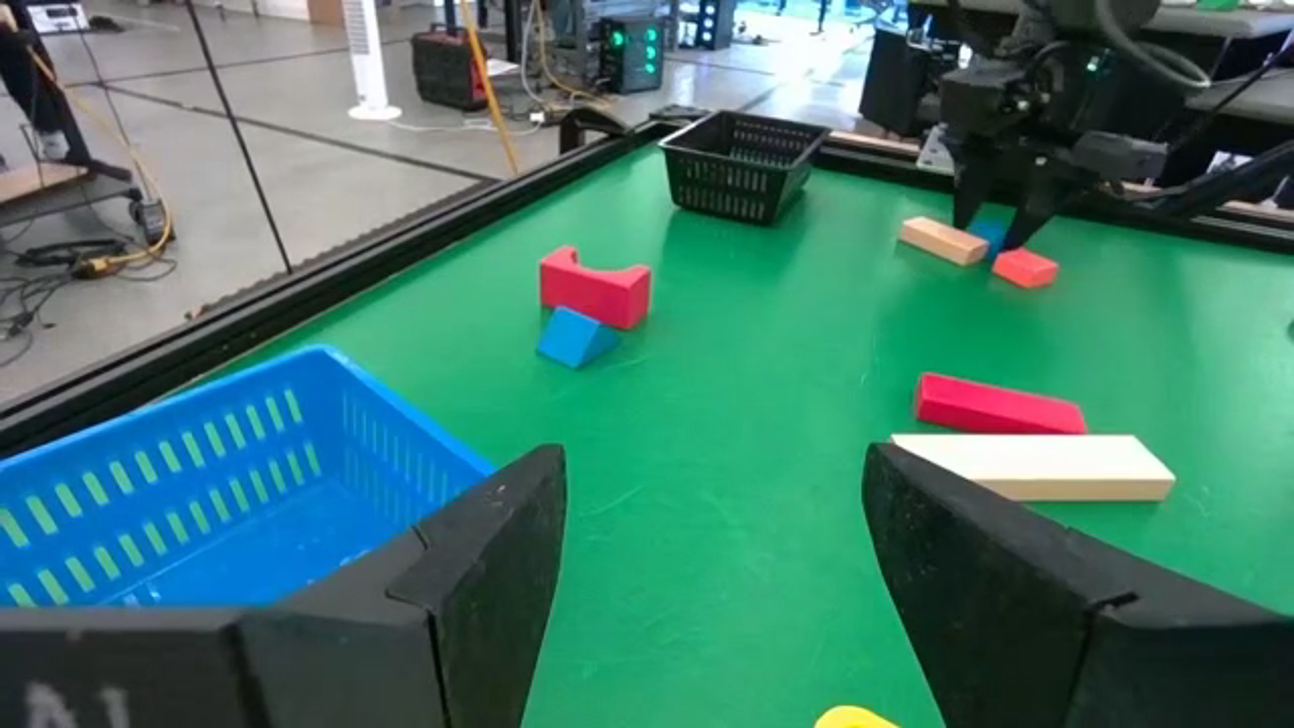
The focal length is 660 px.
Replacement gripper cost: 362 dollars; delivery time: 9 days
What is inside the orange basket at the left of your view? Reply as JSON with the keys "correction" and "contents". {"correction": "The basket at the left is blue, not orange.", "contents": "No blocks are visible in the part I can see."}
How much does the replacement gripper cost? 362 dollars
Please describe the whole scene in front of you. I'm looking across a green work surface with scattered toy blocks in red, blue and pale wood colours, along with two plastic baskets. Another black robotic gripper is reaching down to some blocks at the far right. Beyond the table is a grey floor with cables and assorted equipment.
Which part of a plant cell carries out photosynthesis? Photosynthesis takes place in the chloroplasts.
depth of the blue wedge located at <577, 338>
Answer in millimeters. Number only. 353
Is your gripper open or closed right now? My gripper is open.
How wide does the blue wedge located at <577, 338> measure in millimeters? Number only. 35
